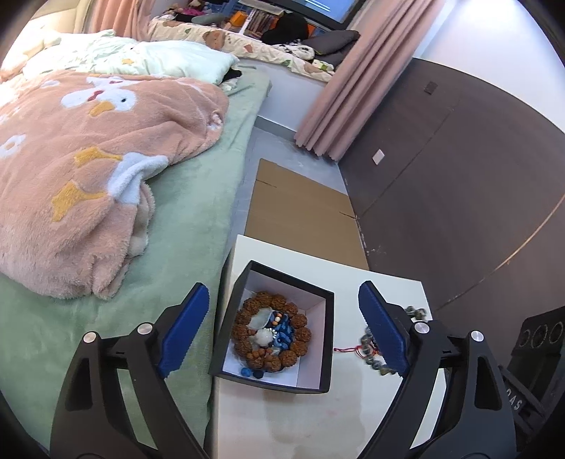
Prompt: how much behind point [108, 257] is point [363, 211]
A) 1.159 m
B) 2.028 m
Response: A

Prompt: When you look at this picture and think about how far things are from the camera, which would you say is nearer, point [277, 85] or point [169, 164]?
A) point [169, 164]
B) point [277, 85]
Response: A

Prompt: Length of the straight line joining point [108, 257] and point [169, 164]?
A) 0.343 m
B) 0.207 m
C) 0.947 m
D) 0.570 m
Response: B

Prompt: Estimate the camera's range to point [322, 192].
A) 1.410 m
B) 3.062 m
Response: A

Prompt: What is the distance between the camera and point [254, 214]?
A) 0.575 m
B) 1.005 m
C) 0.329 m
Response: B

Prompt: In this photo, does point [299, 303] lie less than 0.3 m from the point the shot was taken from?
A) No
B) Yes
Response: B

Prompt: How far is point [277, 85] away from point [299, 303]?
A) 12.522 m
B) 6.320 m
C) 3.189 m
D) 1.610 m
Response: D

